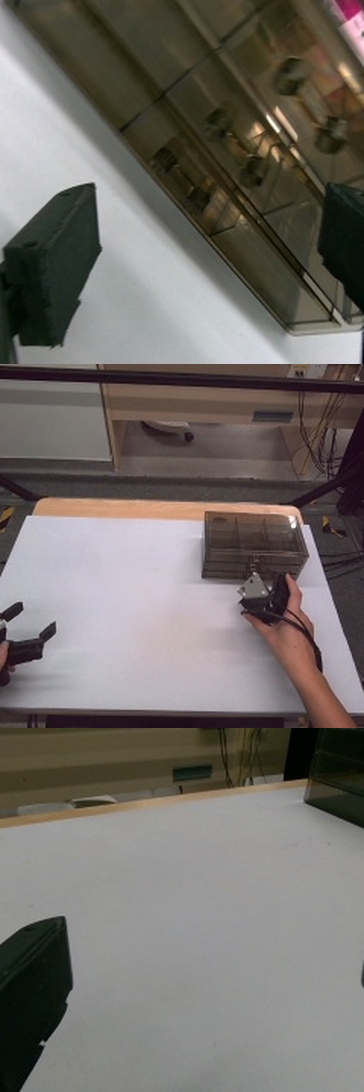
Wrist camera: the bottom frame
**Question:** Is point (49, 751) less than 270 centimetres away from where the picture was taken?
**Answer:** yes

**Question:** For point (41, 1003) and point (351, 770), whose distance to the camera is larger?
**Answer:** point (351, 770)

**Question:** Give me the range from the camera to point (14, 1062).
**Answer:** 6.4 centimetres

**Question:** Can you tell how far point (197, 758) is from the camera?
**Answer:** 153.2 centimetres

